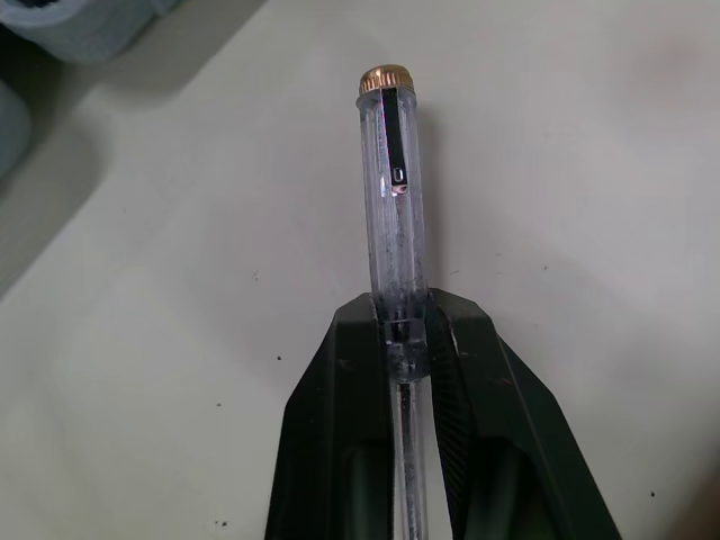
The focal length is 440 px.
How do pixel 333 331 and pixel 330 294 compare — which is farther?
pixel 330 294

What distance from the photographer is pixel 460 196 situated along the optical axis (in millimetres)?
108

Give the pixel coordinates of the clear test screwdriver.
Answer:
[390, 191]

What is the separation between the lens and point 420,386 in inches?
3.93

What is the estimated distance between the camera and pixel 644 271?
10.6 cm

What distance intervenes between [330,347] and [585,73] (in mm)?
96

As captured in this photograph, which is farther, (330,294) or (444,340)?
(330,294)

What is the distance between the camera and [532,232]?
10.7 cm

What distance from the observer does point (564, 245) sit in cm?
10.7

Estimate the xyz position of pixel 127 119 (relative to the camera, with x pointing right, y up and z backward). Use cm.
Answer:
(-6.0, 3.9, -11.2)

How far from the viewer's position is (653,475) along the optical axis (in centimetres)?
9.9

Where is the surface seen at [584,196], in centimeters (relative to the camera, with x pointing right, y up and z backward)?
(5.5, 1.9, -10.8)

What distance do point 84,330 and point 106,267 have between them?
0.02 meters

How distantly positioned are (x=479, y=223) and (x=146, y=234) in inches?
3.26

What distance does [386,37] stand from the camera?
0.374 feet

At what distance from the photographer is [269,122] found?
0.367ft

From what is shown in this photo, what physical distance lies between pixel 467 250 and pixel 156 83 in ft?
0.29
